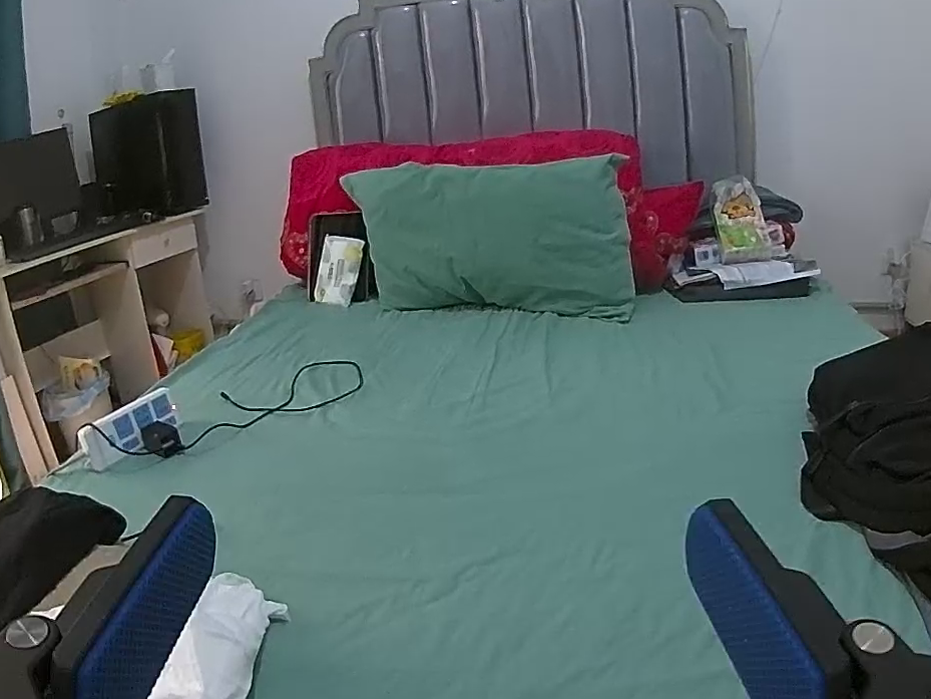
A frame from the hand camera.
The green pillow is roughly 325 mm across.
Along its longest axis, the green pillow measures 628 mm.
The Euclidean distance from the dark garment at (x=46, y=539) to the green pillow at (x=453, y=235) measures 1088 mm.
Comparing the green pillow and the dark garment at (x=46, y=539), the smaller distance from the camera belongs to the dark garment.
